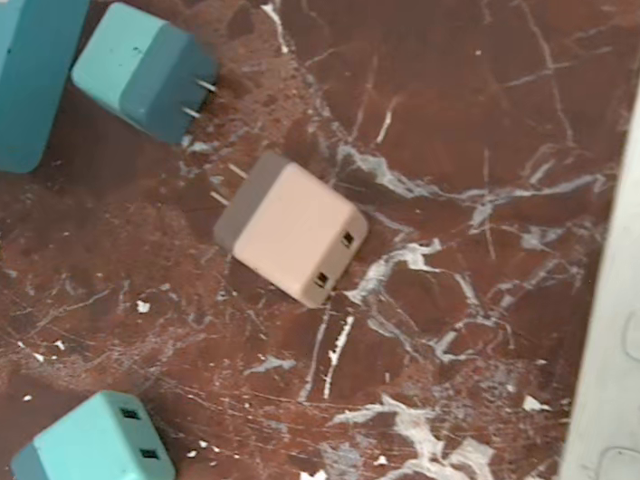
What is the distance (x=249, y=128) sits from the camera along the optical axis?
0.967 ft

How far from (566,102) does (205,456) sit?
199 millimetres

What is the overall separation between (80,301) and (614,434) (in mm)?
235

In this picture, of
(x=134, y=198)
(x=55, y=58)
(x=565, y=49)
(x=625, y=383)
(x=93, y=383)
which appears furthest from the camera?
(x=55, y=58)

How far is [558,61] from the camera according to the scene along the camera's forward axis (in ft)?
0.822

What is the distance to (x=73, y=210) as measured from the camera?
316mm

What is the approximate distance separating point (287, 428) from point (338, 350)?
0.035 meters

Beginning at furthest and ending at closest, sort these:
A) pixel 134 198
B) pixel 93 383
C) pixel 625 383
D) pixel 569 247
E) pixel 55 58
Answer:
pixel 55 58
pixel 134 198
pixel 93 383
pixel 569 247
pixel 625 383

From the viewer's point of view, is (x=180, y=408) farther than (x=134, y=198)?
No

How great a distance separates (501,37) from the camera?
0.263 m

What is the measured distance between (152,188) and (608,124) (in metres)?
0.200

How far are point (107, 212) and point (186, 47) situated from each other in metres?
0.079

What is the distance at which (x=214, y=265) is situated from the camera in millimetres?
280

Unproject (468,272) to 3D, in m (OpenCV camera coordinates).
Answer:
(0.059, 0.013, 0.237)

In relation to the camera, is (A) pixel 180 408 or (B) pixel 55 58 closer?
(A) pixel 180 408

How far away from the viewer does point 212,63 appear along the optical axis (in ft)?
0.991

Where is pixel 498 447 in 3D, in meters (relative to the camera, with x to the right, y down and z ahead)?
(0.066, 0.072, 0.212)

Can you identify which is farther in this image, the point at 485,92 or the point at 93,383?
the point at 93,383

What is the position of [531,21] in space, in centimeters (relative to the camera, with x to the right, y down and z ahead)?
(9.0, -8.4, 26.0)

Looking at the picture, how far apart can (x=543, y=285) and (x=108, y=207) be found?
20.0 centimetres

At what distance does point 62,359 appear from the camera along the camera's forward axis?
29.3cm

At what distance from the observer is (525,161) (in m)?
0.243

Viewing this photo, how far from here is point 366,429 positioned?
0.764ft
